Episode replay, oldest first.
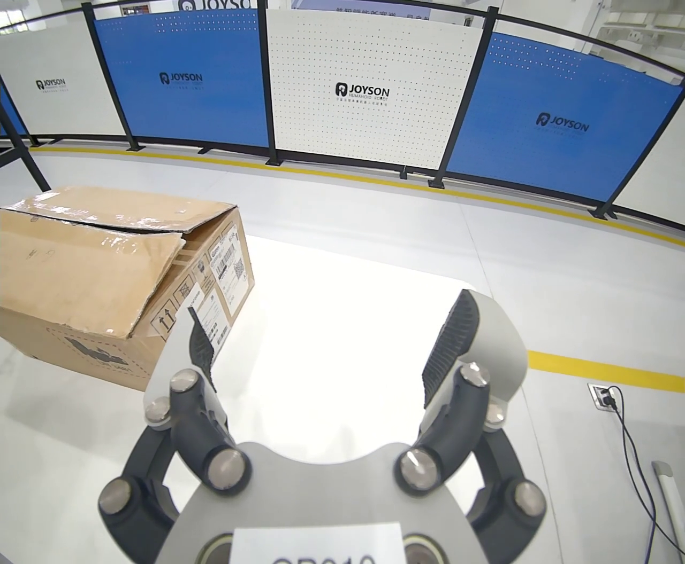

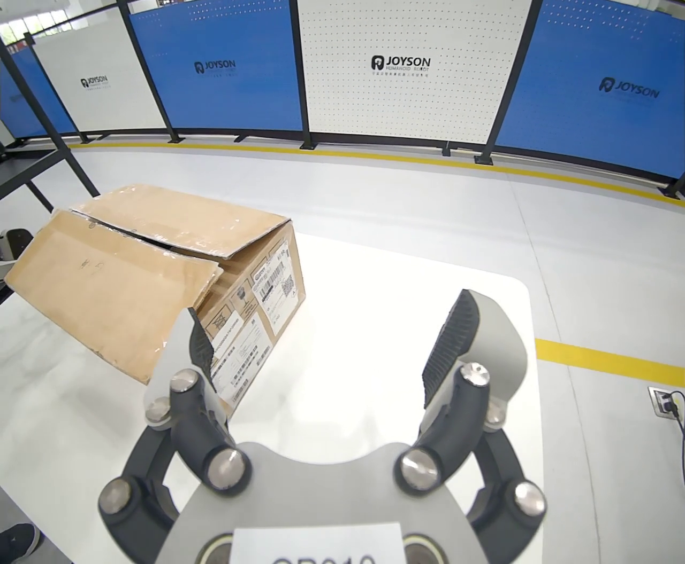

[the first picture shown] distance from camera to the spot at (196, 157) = 235cm
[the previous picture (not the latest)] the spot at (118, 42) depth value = 187cm
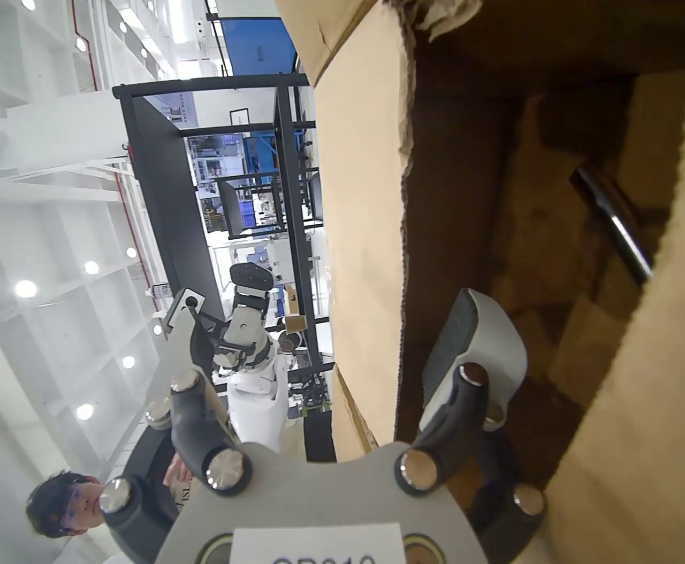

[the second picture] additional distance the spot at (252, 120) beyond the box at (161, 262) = 206cm
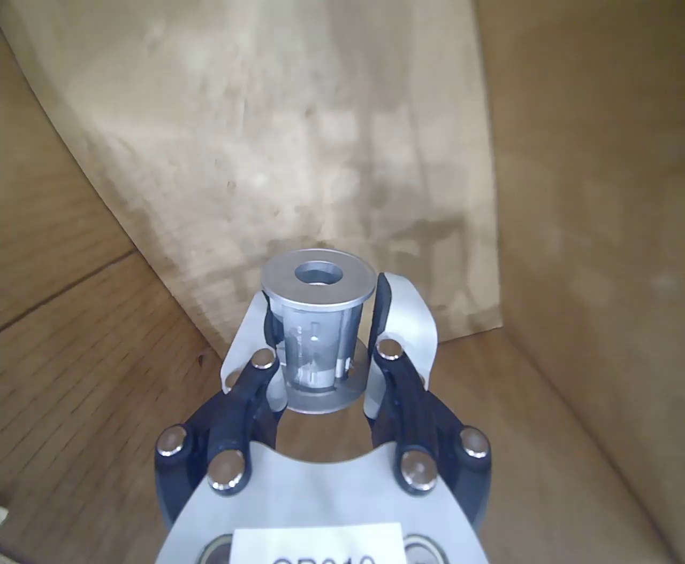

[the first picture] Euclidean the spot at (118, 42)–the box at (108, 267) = 288cm
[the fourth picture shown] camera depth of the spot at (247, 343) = 9cm
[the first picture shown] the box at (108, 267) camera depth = 26cm
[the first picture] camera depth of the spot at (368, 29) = 169cm
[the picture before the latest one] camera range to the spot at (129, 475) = 6cm
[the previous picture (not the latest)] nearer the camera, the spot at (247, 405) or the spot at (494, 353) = The spot at (494, 353)
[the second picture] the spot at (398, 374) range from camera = 35cm
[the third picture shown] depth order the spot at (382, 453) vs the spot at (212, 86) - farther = The spot at (212, 86)
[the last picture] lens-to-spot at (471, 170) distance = 15cm
